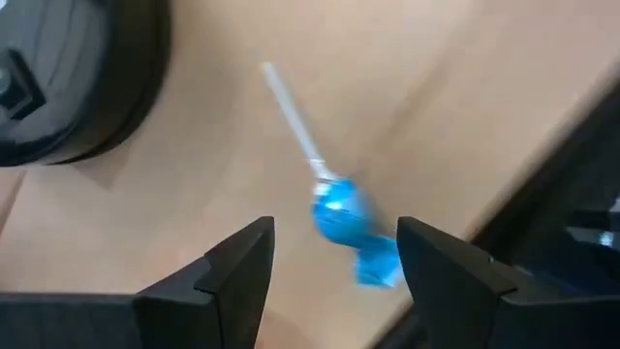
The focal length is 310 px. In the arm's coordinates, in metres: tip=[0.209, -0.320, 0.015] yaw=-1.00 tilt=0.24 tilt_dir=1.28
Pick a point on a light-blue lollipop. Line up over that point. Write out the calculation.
Light-blue lollipop: at (340, 215)
Spot straight below the gripper: (343, 224)
Gap right in the picture ≈ -0.001 m
Gap up in the picture ≈ 0.003 m
Picture right, in the arm's axes = (cos(yaw), sin(yaw)) = (cos(-1.00), sin(-1.00)) = (0.540, -0.841)
Picture up, in the arm's axes = (-sin(yaw), cos(yaw)) = (0.841, 0.540)
Move = gap right * picture right + gap up * picture up = -0.001 * (0.540, -0.841) + 0.003 * (0.841, 0.540) = (0.002, 0.002) m
Goal = tip + move = (0.209, -0.320) + (0.002, 0.002) = (0.211, -0.318) m
Distance to move = sqrt(0.002^2 + 0.002^2) = 0.003 m
Already lined up (within 0.02 m)? 0.003 < 0.02, so yes
